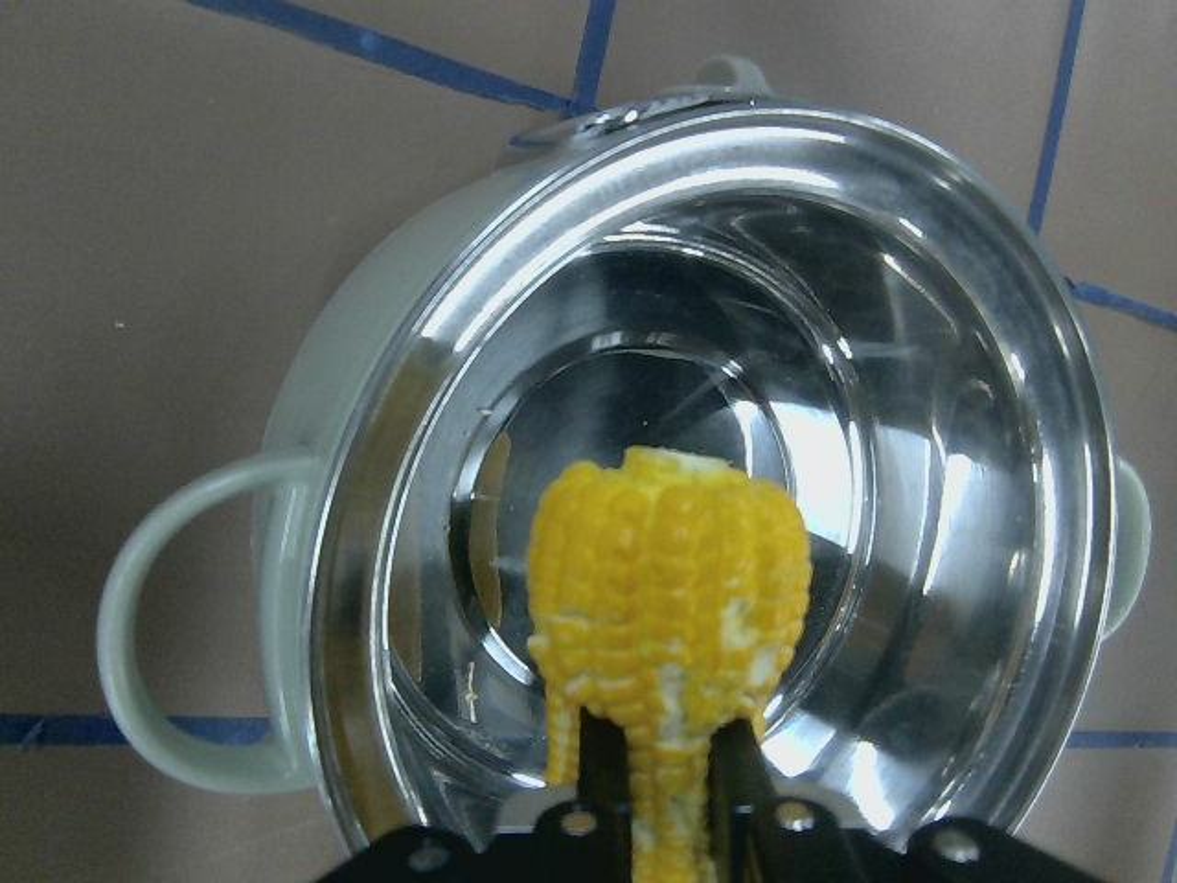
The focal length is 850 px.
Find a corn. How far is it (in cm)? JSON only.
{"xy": [668, 560], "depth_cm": 14.5}
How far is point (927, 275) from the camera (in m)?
0.253
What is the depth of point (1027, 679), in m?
0.271
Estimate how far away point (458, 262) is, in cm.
17.4
